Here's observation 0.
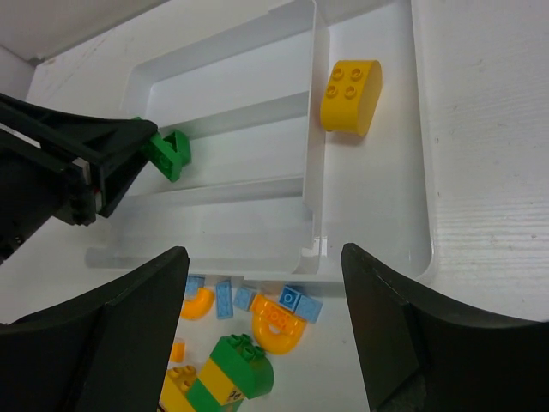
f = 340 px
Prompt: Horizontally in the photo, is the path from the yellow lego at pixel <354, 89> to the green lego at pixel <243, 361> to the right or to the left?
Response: left

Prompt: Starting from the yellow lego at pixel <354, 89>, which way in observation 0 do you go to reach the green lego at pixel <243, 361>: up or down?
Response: down

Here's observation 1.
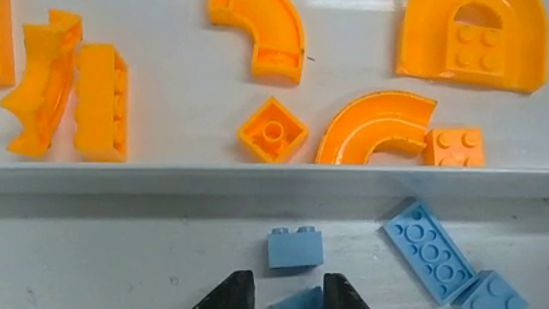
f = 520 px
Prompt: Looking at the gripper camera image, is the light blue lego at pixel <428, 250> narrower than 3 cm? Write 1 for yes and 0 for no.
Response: 1

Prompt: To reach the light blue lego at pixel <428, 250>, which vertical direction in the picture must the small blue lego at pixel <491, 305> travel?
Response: up

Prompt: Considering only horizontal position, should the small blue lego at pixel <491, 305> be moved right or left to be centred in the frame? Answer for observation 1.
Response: left

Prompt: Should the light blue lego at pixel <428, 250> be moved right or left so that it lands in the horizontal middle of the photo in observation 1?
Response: left

